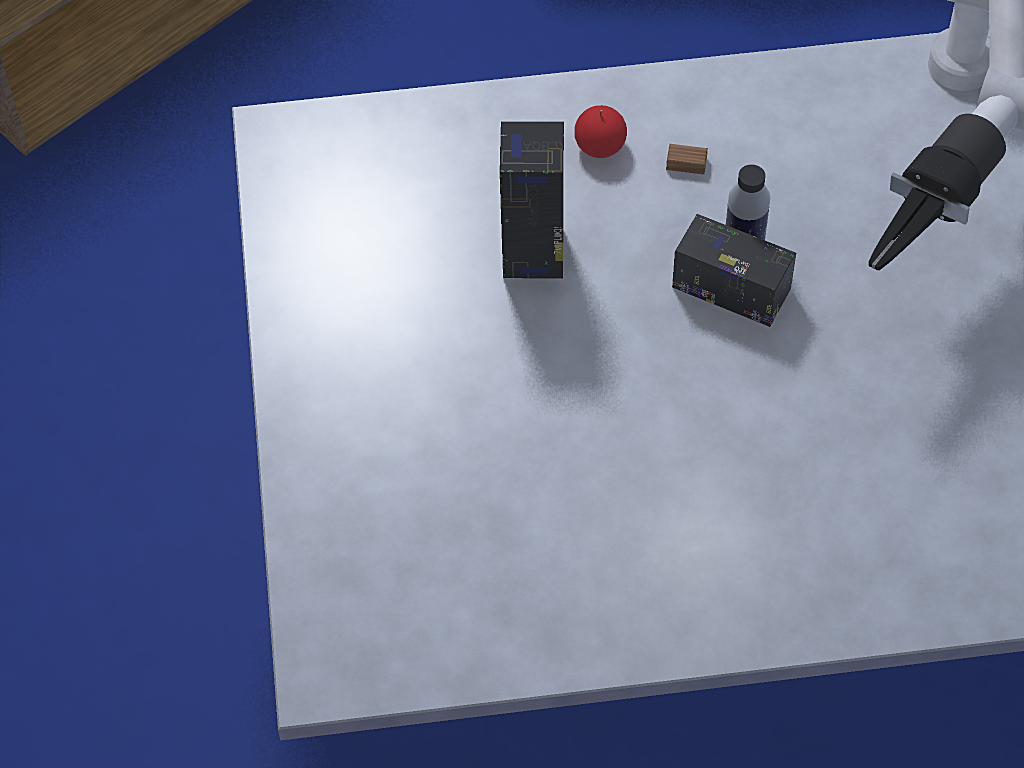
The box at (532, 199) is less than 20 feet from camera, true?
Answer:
Yep.
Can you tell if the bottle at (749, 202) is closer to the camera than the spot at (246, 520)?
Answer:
Yep.
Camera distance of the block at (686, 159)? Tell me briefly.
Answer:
Approximately 8.9 feet.
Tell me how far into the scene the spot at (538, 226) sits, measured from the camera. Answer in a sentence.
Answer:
The depth is 8.4 feet.
